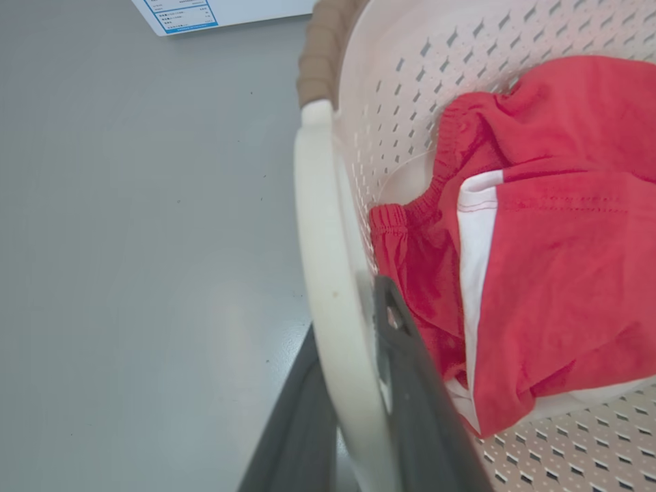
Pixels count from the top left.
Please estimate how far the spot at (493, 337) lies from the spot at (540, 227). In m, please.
0.048 m
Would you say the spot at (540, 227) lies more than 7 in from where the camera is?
no
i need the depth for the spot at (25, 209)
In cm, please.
27.6 cm
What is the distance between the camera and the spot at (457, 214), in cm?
13.9 cm
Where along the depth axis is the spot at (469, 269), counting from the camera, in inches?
5.3 in
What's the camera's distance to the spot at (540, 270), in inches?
4.8 in
